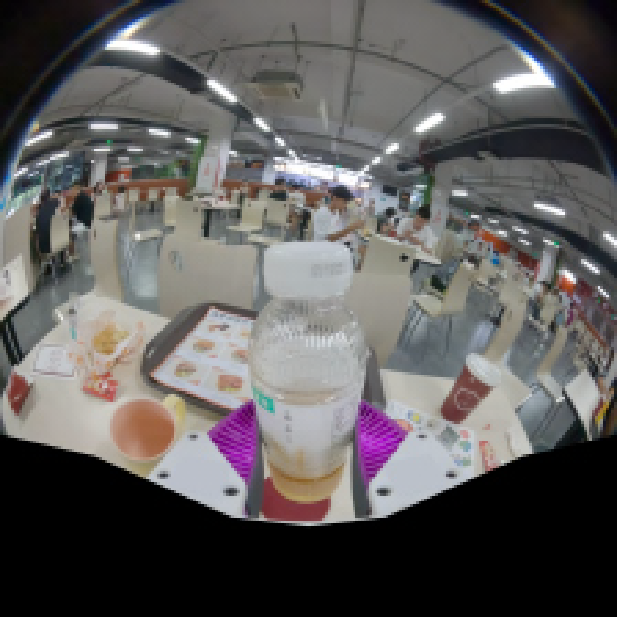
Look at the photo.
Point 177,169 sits 582.9 centimeters from the camera.
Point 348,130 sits 554.1 centimeters from the camera.
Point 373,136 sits 548.1 centimeters from the camera.
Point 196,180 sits 576.0 centimeters from the camera.
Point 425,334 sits 257.6 centimeters from the camera.
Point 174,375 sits 35.5 centimeters from the camera.
